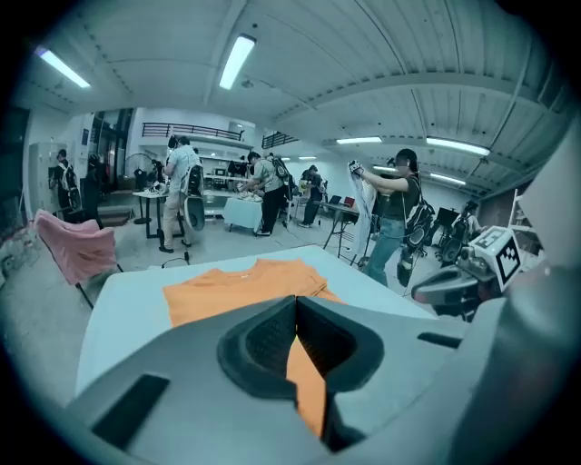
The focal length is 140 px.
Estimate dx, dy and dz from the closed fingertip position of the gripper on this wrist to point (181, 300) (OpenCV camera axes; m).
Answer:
(-0.240, 0.094, 0.109)

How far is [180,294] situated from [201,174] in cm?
182.8

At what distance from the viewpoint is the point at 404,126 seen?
2.044 meters

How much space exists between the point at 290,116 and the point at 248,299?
379.5 cm

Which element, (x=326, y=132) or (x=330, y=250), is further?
(x=326, y=132)

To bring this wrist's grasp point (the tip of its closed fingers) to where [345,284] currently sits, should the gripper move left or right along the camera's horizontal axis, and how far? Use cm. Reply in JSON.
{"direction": "right", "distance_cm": 16.5}

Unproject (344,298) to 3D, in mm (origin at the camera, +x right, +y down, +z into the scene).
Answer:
(149, 200, 357)

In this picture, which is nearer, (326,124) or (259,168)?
(259,168)

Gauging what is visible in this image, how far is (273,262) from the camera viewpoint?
1.436 feet

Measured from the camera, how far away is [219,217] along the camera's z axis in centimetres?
310.2

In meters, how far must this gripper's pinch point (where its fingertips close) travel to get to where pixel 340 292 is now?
0.330

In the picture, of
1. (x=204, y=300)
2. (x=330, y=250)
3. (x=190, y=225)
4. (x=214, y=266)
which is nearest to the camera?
(x=204, y=300)

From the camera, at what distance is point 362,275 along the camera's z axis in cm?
47.7

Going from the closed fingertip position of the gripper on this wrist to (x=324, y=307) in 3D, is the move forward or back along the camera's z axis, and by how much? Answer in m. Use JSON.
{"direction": "back", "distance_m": 0.027}

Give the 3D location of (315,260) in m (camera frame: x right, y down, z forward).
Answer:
(0.091, 0.125, 0.541)

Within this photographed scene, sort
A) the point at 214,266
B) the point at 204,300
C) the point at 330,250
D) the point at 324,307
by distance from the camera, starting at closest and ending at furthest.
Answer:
the point at 324,307, the point at 204,300, the point at 214,266, the point at 330,250

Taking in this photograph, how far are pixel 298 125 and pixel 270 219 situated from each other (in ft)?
9.901

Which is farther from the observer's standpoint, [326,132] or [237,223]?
[326,132]

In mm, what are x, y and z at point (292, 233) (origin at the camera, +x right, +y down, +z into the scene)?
(-1, 101, 3023)

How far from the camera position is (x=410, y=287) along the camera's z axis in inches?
67.54

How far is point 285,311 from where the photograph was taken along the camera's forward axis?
0.088m

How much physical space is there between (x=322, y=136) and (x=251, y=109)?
2327 millimetres

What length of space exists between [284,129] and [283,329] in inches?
182.72

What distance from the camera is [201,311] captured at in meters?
0.219

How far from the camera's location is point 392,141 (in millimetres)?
2732

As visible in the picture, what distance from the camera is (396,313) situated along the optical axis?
0.298 metres

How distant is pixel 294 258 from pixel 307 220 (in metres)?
3.082
